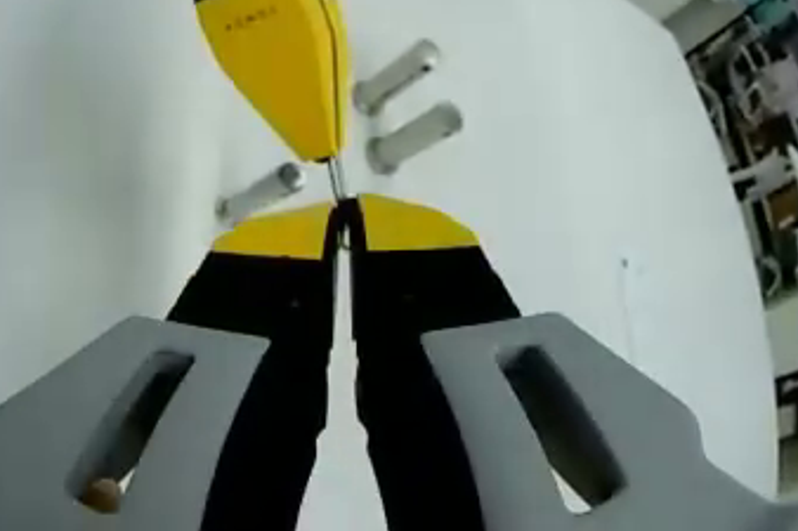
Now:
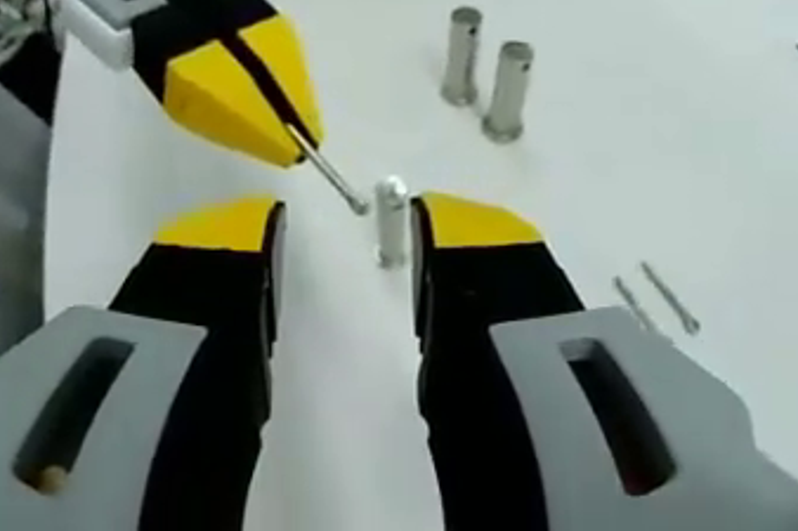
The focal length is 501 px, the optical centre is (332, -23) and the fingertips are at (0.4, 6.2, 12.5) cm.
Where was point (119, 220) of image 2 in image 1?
[11, 11]
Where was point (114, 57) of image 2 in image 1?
out of view
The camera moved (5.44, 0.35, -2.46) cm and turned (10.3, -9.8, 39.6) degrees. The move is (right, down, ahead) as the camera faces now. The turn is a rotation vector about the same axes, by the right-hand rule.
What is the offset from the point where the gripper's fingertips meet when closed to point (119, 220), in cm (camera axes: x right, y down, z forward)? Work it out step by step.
Same point in image 1: (11, 11)
Lens distortion: large, but it has little effect on this depth
Corrected for the turn = (11, 11) rotated by (-10.3, 9.8, -39.6) degrees = (220, 259)
Shift in x = 220 - 119 = 101 px
Pixels from centre = 220 - 332 = -112 px
Depth = (focal length * move right - pixels from centre * move ahead) / shift = (501 * 5.44 - (-112) * (-2.46)) / 101 = (2725.44 - 275.52) / 101 = 2449.92 / 101 = 24.3 cm
Right of the camera: about -12.2 cm
Down from the camera: about 13.9 cm
From the fingertips = (right, down, depth) - fingertips = (-12.2, 13.9, 24.3) - (0.4, 6.2, 12.5) = (-12.6, 7.7, 11.8) cm
If I closed now, would that point be between the fingertips? no
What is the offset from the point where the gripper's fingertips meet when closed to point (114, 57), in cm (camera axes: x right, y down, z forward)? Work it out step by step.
Same point in image 1: out of view, so can't triangulate
Depth: about 15.4 cm
Right of the camera: about -7.3 cm
Down from the camera: about 2.7 cm
From the fingertips = (right, down, depth) - fingertips = (-7.3, 2.7, 15.4) - (0.4, 6.2, 12.5) = (-7.7, -3.5, 2.9) cm
If I closed now, would that point be between the fingertips? no
